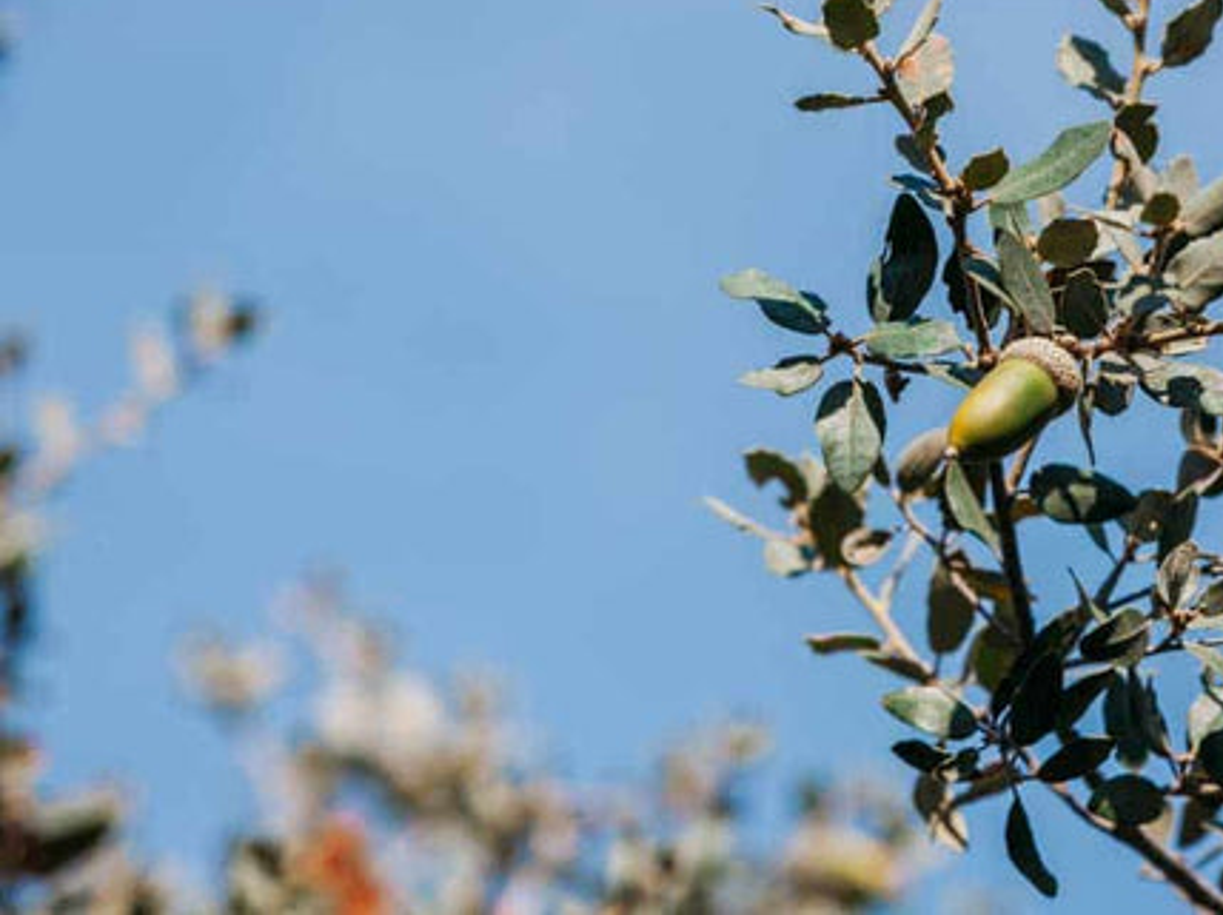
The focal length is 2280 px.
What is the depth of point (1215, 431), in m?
0.474
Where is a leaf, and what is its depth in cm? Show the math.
Location: (1053, 163)
Opposite edges: (993, 200), (1110, 126)
Size in pixels = √((1110 − 993)² + (200 − 126)²) = 138 px
True size ≈ 2.5 cm
Depth = focal length × true size ÷ size in pixels = 2280 × 2.5 ÷ 138 = 41.3 cm
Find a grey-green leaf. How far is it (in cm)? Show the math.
Location: (902, 263)
Opposite edges: (890, 320), (916, 200)
Size in pixels = √((916 − 890)² + (320 − 200)²) = 123 px
True size ≈ 2.3 cm
Depth = focal length × true size ÷ size in pixels = 2280 × 2.3 ÷ 123 = 42.6 cm
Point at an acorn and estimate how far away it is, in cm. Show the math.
Location: (1013, 400)
Opposite edges: (950, 454), (1070, 354)
Size in pixels = √((1070 − 950)² + (454 − 354)²) = 156 px
True size ≈ 2.7 cm
Depth = focal length × true size ÷ size in pixels = 2280 × 2.7 ÷ 156 = 39.5 cm
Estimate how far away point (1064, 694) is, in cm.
41.7
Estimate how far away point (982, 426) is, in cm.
40.0
